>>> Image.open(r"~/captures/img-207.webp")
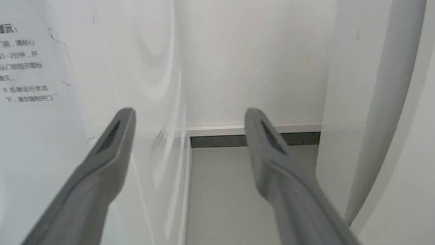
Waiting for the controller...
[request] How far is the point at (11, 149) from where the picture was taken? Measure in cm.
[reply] 17.2
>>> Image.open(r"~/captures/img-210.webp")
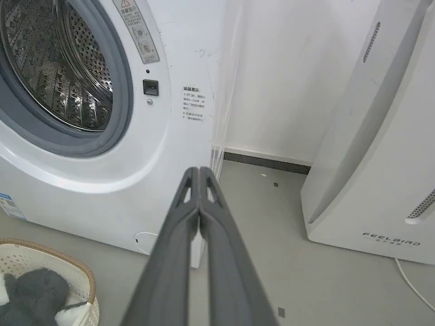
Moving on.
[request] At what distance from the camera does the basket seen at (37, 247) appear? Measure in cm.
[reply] 43.5
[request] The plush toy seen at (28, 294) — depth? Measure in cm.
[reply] 40.1
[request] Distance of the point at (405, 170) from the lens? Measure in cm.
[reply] 49.0
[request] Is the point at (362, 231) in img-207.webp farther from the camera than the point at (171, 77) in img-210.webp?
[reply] Yep.
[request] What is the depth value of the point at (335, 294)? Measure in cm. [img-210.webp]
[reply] 60.4
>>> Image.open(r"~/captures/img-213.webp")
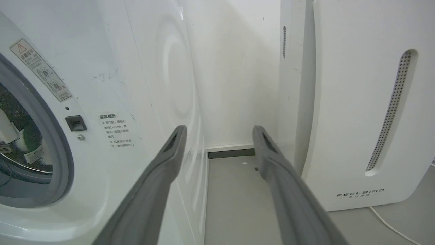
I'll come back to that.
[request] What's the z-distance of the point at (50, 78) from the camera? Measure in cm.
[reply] 20.0
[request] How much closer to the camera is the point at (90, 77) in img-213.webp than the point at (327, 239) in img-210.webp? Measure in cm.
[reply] 51.1
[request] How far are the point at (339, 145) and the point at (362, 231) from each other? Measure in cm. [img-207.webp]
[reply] 14.5
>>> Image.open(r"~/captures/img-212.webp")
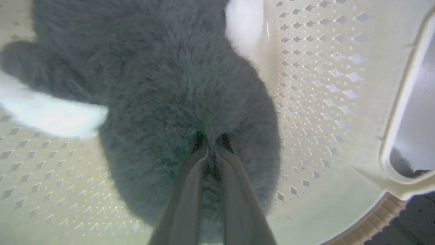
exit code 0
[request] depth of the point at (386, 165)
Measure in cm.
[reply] 10.7
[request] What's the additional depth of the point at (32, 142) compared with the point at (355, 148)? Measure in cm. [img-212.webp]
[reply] 2.7
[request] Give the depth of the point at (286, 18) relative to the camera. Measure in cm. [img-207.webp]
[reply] 63.4
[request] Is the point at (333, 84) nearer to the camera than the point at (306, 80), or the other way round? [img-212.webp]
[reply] point at (333, 84)
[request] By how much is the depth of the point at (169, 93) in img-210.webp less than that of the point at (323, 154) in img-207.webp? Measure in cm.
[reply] 32.3
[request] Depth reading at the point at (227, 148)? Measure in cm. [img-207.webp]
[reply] 81.7
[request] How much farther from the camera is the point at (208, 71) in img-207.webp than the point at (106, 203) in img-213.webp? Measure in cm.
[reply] 42.2
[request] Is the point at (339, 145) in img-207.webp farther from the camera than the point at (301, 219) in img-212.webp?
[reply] Yep.
